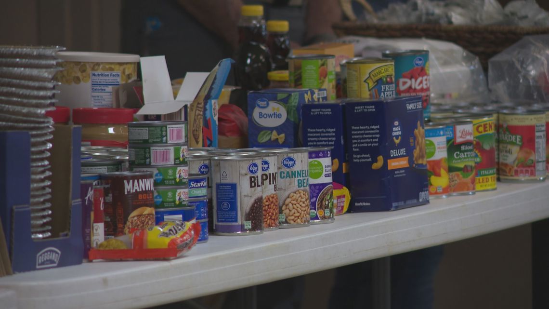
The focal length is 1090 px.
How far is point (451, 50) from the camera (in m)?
2.313
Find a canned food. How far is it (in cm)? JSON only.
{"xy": [293, 188], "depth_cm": 158.1}
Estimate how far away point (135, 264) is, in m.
1.394
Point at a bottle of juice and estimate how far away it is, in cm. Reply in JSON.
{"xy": [252, 49], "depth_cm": 199.6}
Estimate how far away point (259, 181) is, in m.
1.530
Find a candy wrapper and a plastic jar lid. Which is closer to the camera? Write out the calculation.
Candy wrapper: at (150, 243), depth ≈ 140.8 cm
Plastic jar lid: at (98, 57), depth ≈ 170.6 cm
Compare the depths: 140.8 < 170.6
Closer to the camera: candy wrapper
